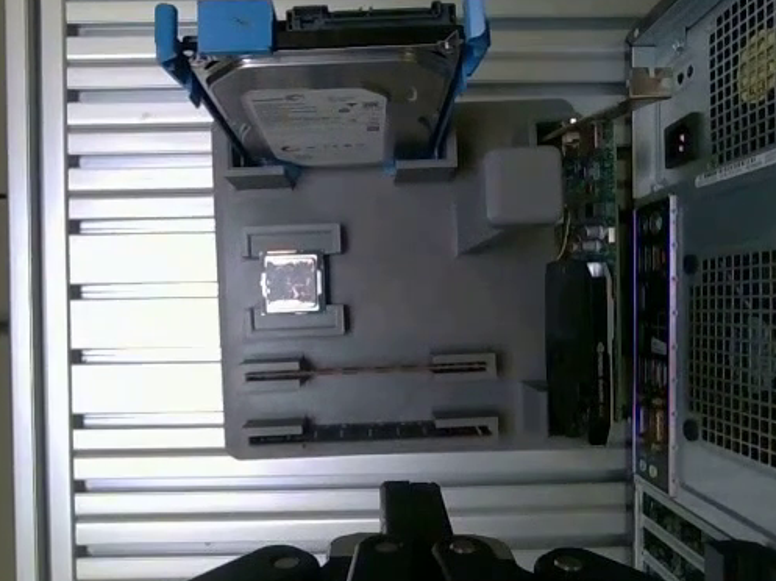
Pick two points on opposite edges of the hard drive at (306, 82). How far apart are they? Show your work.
Real size ~ 10.9 cm
Edges: (184, 85), (465, 80)
Size in the image = sqrt((465 - 184)**2 + (85 - 80)**2) = 281 px
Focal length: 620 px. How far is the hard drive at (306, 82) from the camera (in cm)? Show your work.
Depth = focal length * real size / size in the image = 620 * 10.9 / 281 = 24.0 cm
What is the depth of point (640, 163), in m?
0.361
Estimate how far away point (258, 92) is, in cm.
24.5
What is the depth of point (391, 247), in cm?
36.2
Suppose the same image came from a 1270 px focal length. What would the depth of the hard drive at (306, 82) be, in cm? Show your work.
Depth = focal length * real size / size in the image = 1270 * 10.9 / 281 = 49.3 cm
